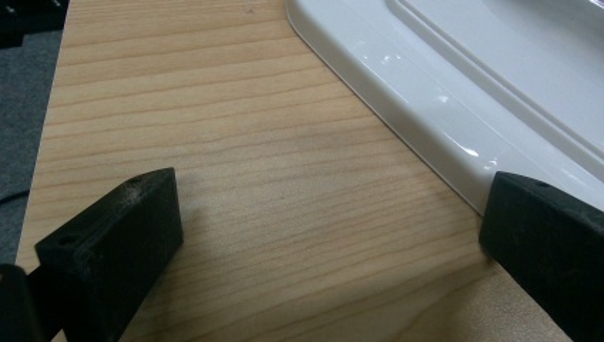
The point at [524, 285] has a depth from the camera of 0.070 m.
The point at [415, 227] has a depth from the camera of 0.100 m.
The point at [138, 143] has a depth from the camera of 0.114 m.
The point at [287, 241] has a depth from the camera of 0.099 m.
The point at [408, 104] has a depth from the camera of 0.108 m.
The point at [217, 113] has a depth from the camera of 0.119 m.
